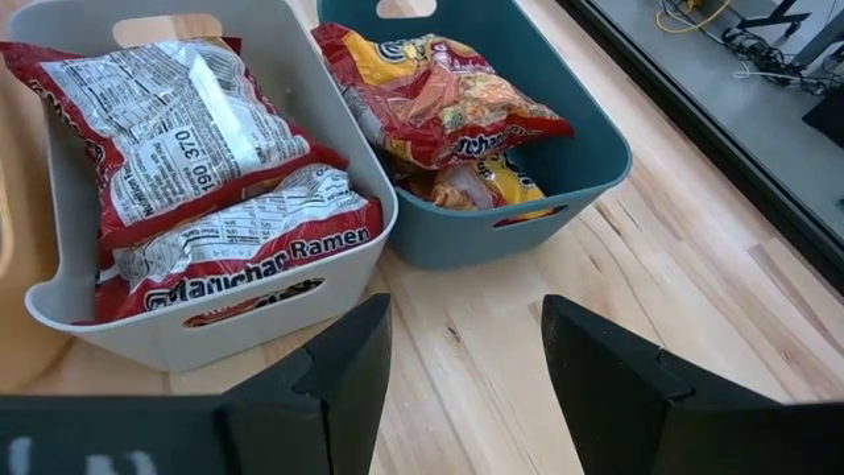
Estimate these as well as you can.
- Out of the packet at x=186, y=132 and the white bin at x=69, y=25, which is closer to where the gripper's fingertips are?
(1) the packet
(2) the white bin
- 1
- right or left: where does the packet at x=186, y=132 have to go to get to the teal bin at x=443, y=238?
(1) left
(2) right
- 2
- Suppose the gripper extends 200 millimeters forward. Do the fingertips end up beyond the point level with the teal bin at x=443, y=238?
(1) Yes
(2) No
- 1
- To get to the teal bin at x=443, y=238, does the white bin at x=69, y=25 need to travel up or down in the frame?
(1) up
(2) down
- 2
